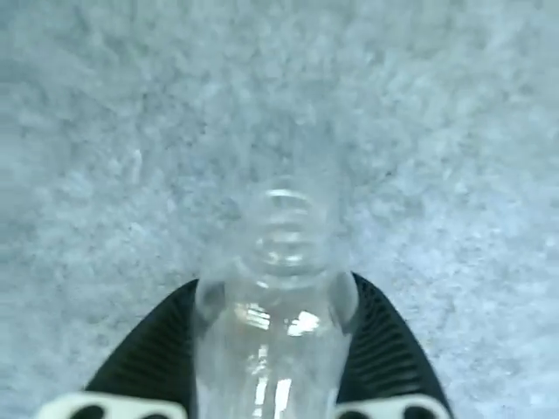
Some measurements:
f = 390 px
Please tell me whether the surface at <72, 288> or the bare bottle @ <279, 230> is farther from the camera. Answer in a sentence.
Answer: Comparing how far the surface at <72, 288> and the bare bottle @ <279, 230> are from the camera, the farther is the surface at <72, 288>.
What is the distance between the camera and the surface at <500, 283>? A rough figure will do. Answer in a sentence.
Answer: The distance from the camera to the surface at <500, 283> is 13 cm.
Find the real distance, not the image one, between the surface at <500, 283> and the bare bottle @ <279, 230>. A rough figure will do. Answer in a sentence.
Answer: The Euclidean distance from the surface at <500, 283> to the bare bottle @ <279, 230> measures 7 cm.
I'd like the distance from the camera to the surface at <170, 284>. A rough figure will do. Answer in a sentence.
Answer: In camera coordinates, the surface at <170, 284> has a depth of 13 cm.
